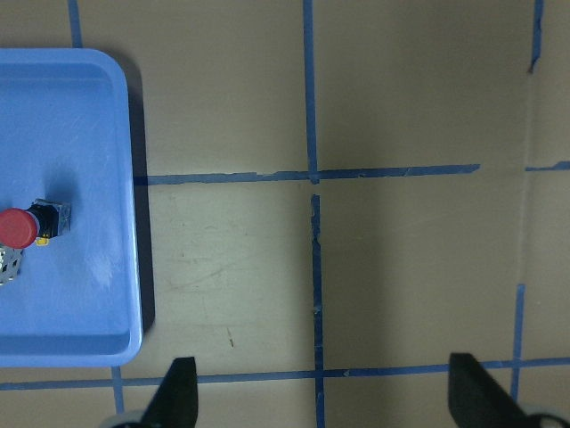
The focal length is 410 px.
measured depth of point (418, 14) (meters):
0.427
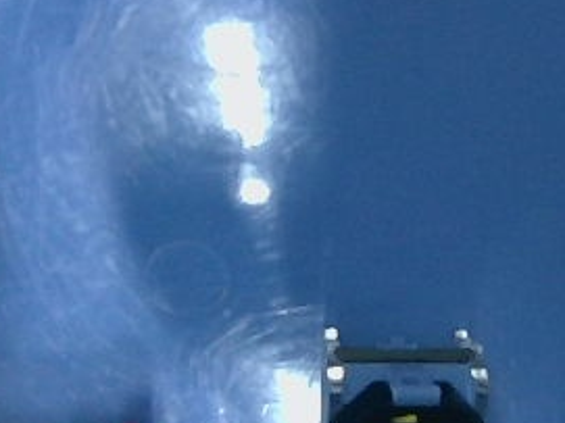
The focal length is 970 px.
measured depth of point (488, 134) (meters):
0.181
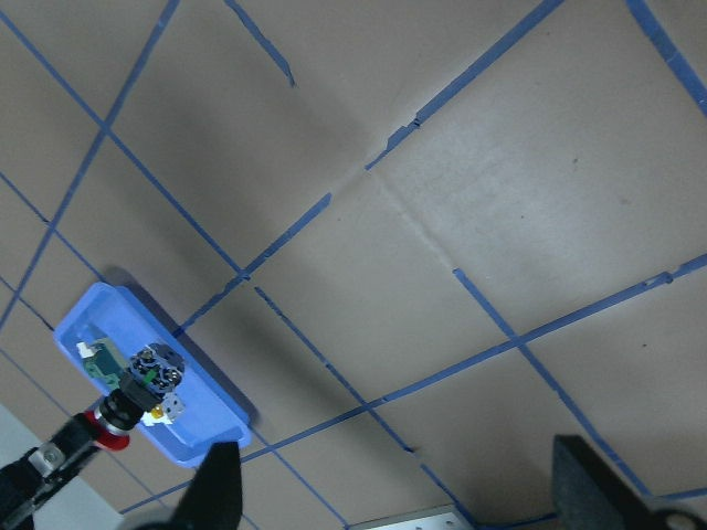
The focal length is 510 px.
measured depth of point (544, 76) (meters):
0.400
